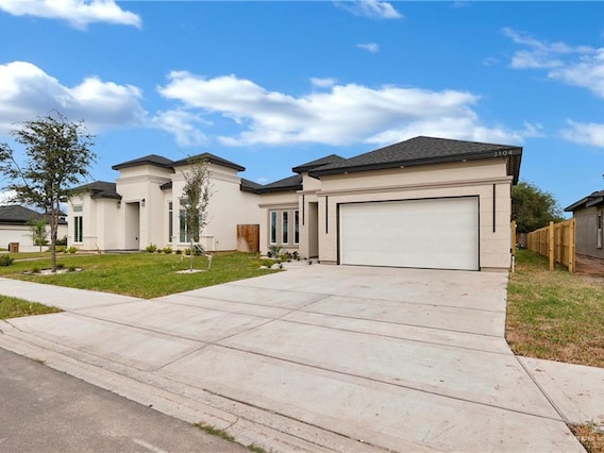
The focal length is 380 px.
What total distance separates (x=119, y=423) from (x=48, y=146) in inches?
606

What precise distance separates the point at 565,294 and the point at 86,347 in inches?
398

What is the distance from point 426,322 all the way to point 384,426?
3583 millimetres

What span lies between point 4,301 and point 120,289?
257 cm

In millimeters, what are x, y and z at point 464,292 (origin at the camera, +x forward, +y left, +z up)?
(9405, -3919, -1610)

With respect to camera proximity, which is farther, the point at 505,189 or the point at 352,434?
the point at 505,189

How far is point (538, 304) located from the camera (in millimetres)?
7938

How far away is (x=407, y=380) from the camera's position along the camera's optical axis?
14.1ft

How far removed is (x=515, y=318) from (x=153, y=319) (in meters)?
6.53

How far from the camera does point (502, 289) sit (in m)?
9.93

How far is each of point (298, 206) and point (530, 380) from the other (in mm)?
18347

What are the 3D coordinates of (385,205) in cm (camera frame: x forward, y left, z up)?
(1582, -341, 85)

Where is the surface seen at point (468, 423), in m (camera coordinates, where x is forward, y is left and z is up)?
(3.37, -1.44, -1.71)

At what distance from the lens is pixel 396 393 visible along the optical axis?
3.97 metres

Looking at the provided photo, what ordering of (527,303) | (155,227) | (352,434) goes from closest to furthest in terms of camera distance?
(352,434), (527,303), (155,227)

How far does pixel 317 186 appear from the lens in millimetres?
20446

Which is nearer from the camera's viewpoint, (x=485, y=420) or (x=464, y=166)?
(x=485, y=420)

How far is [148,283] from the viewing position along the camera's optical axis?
36.9 feet

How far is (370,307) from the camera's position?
7.80 meters

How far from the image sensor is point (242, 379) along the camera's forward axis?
442 centimetres

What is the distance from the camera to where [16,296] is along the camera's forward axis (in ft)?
31.8

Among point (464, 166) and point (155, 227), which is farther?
point (155, 227)

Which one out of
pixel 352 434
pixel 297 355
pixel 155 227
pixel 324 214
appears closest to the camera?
pixel 352 434
